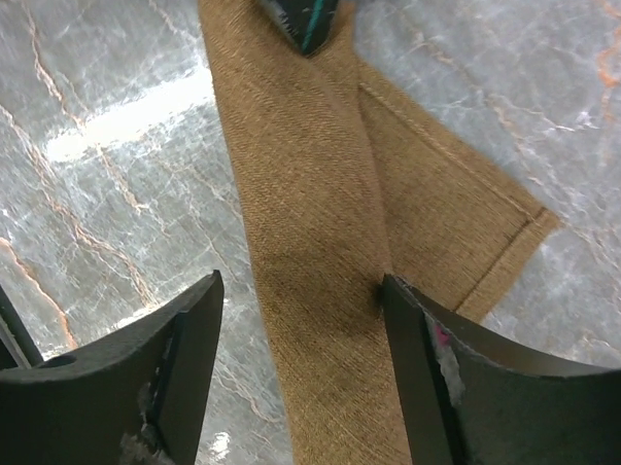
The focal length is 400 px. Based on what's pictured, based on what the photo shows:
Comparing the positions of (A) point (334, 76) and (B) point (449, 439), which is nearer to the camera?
(B) point (449, 439)

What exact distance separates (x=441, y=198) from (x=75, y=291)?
178 mm

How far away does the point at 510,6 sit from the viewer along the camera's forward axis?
0.18 metres

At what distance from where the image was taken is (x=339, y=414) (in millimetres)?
164

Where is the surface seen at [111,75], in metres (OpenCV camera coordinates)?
(-0.086, -0.068, 0.172)

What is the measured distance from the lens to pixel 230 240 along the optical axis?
0.615 ft

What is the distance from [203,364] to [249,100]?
97 mm

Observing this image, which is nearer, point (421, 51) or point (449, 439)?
point (449, 439)

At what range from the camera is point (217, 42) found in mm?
154

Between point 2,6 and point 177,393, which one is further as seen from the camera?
point 2,6

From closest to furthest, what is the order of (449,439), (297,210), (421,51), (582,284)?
(449,439) → (297,210) → (421,51) → (582,284)

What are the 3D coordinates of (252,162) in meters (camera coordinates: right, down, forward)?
(-0.023, -0.028, 0.157)

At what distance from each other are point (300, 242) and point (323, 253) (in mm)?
10

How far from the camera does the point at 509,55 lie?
0.18 metres

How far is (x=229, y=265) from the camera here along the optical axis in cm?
19.0

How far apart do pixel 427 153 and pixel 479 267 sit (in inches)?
2.43

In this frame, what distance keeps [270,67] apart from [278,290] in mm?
88

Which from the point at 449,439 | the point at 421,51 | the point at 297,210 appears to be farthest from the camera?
the point at 421,51

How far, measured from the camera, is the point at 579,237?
7.75 inches

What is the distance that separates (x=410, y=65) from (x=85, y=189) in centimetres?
15.6

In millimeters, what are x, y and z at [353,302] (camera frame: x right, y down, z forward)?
(17, 28, 160)

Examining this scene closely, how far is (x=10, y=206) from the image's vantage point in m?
0.18

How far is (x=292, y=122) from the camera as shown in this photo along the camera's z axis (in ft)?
0.51
